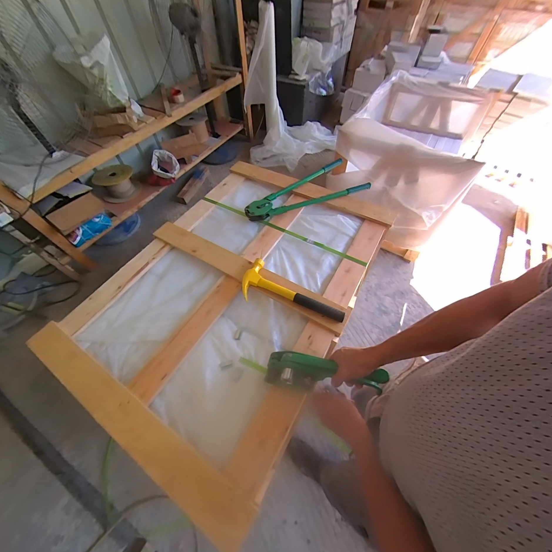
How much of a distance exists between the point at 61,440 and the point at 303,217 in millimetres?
1642

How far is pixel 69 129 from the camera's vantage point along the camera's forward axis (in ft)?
5.035

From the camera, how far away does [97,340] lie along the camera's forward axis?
69.0 cm

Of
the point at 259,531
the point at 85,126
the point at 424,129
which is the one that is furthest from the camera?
the point at 424,129

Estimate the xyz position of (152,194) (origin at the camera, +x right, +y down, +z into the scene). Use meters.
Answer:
(-1.124, -0.738, 2.105)

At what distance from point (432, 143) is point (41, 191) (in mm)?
3023

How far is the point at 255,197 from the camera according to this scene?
103.8 centimetres

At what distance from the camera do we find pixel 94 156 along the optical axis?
1.554m

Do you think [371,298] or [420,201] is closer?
[420,201]

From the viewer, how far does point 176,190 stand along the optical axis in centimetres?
222.1

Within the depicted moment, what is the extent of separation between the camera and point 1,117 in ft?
4.436

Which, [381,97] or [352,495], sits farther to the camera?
[381,97]

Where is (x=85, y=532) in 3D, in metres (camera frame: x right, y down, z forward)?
(-0.819, 1.105, 0.998)

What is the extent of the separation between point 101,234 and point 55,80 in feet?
3.262

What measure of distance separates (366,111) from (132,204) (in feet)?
6.653

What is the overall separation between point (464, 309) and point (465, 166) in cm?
117.8

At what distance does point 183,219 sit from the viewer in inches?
37.48

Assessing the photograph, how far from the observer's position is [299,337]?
0.645m

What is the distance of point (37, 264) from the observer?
184.3 cm

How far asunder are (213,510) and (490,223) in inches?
113.92

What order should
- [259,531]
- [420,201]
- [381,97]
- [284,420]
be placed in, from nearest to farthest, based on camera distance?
[284,420] < [259,531] < [420,201] < [381,97]

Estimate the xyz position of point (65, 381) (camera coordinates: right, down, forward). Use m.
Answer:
(-0.528, 0.265, 0.581)

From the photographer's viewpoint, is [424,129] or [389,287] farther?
[424,129]
